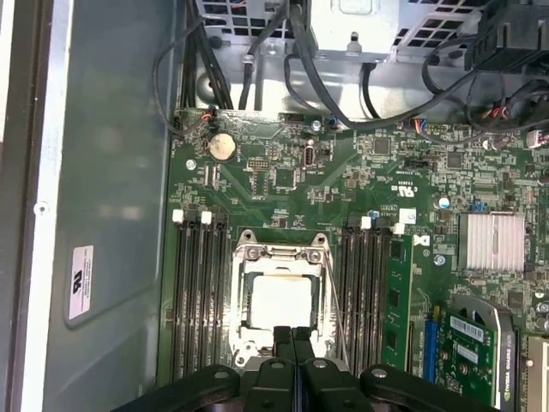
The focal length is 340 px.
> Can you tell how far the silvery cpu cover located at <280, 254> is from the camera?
I'd estimate 0.253m.
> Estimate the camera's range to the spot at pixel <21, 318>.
0.108m, roughly.
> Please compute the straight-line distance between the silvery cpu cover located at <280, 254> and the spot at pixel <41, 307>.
I'd say 0.165m.
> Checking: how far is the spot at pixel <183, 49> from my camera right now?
0.277m, roughly.
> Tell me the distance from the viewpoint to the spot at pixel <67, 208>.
Estimated at 0.134m.
